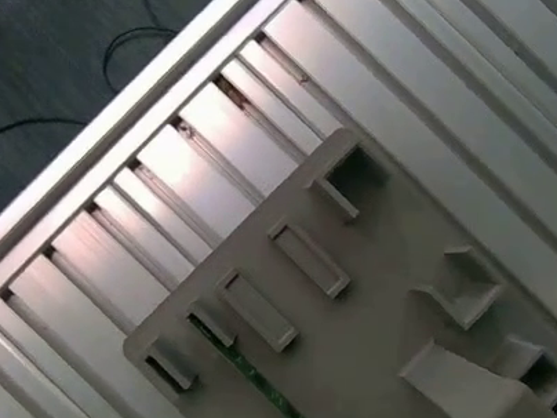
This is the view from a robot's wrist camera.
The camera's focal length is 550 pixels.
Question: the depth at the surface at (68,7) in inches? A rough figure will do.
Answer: about 48in

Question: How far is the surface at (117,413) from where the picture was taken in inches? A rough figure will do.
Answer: about 14in

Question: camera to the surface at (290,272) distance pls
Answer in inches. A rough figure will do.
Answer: about 14in

